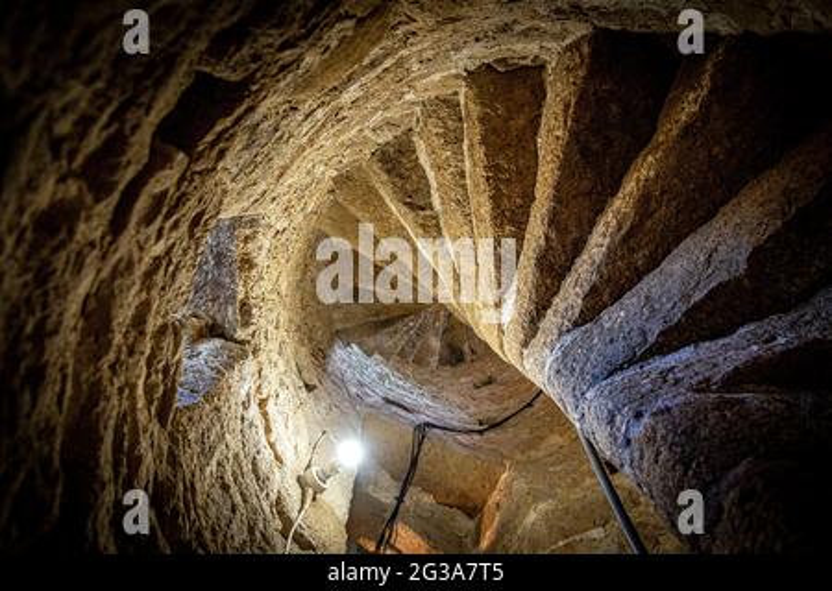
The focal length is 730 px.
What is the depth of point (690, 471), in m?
1.52
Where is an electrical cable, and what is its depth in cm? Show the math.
Pixel: (415, 462)
Endpoints: (376, 553), (538, 390)
Span in pixels = sqrt((538 - 376)**2 + (553 - 390)**2) = 230 px
Actual span ~ 95.0 cm
Depth = focal length * actual span / span in pixels = 730 * 95.0 / 230 = 301.5 cm
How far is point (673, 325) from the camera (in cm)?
180.9
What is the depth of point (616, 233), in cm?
197.5
